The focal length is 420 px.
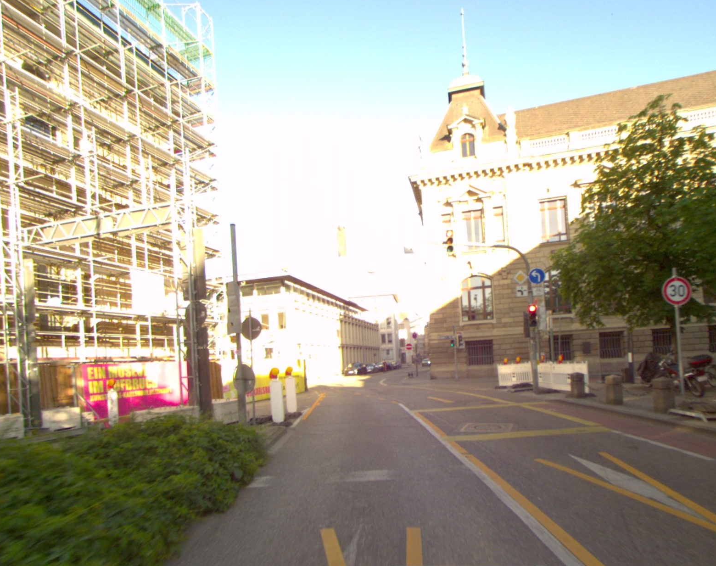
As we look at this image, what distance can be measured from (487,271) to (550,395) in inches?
674

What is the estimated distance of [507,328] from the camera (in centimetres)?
2870

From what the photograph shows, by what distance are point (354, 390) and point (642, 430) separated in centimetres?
1741

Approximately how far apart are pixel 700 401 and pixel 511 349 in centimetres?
1826

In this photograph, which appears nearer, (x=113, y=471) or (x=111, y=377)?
(x=113, y=471)

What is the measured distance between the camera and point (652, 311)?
12703 millimetres

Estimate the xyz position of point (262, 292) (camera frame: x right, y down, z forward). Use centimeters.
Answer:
(-1206, 153, 5671)

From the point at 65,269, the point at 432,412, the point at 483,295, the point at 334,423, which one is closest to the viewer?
the point at 334,423

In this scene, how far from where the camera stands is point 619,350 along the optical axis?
1035 inches

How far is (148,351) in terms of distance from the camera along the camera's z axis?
22439 mm

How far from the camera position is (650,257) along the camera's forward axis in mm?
14286

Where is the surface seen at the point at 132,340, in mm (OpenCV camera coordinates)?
(-10990, 2992, 21794)

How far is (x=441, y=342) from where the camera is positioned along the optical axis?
3018 cm

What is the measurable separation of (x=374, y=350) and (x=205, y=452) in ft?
238

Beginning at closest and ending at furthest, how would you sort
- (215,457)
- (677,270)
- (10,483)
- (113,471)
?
(10,483) → (113,471) → (215,457) → (677,270)

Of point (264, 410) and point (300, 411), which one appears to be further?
point (264, 410)

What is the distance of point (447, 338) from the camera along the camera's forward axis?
28398mm

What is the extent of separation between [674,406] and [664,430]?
3.97 m

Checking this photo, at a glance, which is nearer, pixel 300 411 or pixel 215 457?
pixel 215 457

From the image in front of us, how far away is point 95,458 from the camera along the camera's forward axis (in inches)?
170

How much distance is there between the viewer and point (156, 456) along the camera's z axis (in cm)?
456

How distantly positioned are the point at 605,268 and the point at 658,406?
5.84 m

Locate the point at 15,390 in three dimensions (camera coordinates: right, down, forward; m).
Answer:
(-8.20, 2.67, 10.72)
